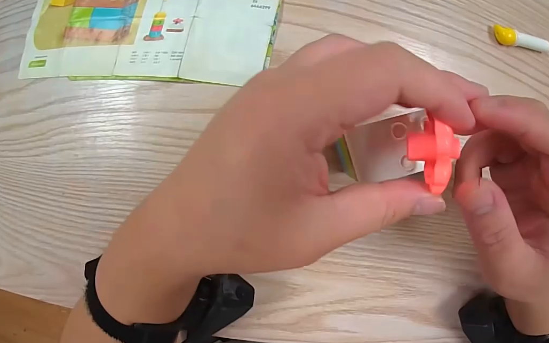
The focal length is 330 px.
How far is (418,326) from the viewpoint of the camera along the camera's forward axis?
250 millimetres

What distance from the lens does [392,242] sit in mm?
242

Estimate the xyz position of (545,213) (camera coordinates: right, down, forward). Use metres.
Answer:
(0.132, 0.012, 0.121)

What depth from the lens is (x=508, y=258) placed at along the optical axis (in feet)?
0.397

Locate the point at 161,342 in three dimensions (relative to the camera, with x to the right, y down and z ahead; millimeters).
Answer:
(-73, 101, 175)

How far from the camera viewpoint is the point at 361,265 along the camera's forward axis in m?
0.245

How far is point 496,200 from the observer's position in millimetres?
115

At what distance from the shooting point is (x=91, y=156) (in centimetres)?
24.3

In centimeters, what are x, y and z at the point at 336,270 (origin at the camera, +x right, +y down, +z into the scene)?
(4.9, 7.7, 24.6)

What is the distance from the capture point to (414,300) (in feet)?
0.813

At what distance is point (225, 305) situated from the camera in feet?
0.634

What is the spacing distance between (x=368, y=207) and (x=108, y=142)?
0.210 metres

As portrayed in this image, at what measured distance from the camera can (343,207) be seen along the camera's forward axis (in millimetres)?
124
